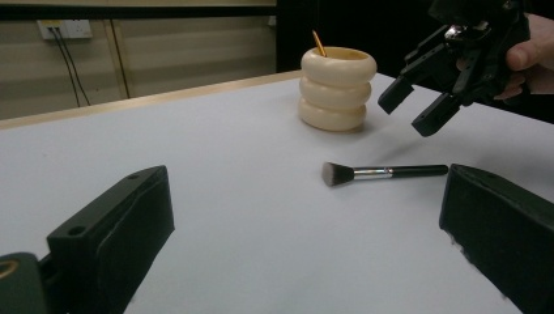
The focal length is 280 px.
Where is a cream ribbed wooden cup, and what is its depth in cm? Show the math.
Pixel: (339, 73)
Edges: (299, 86), (369, 91)
Size in pixels = √((369 - 299)² + (91 - 86)²) = 70 px
Physical size ≈ 9.5 cm
Distance = focal length · physical size / size in pixels = 280 · 9.5 / 70 = 38.0 cm
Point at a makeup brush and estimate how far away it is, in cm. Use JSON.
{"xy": [337, 173], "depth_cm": 28.8}
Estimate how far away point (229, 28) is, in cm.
161.7
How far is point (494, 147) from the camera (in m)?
0.389
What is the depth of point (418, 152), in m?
0.365
